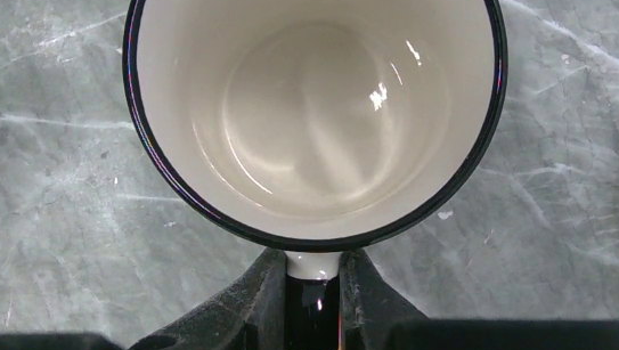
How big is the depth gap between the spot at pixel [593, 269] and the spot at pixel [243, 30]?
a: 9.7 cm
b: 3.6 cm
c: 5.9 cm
c
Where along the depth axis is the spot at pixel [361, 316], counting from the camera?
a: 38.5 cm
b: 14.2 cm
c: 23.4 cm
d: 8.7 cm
d
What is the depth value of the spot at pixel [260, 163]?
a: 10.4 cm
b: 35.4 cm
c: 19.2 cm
c
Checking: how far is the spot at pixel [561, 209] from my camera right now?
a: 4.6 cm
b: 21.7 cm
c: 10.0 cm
b
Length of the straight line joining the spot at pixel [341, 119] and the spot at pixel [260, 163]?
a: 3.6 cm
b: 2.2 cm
a
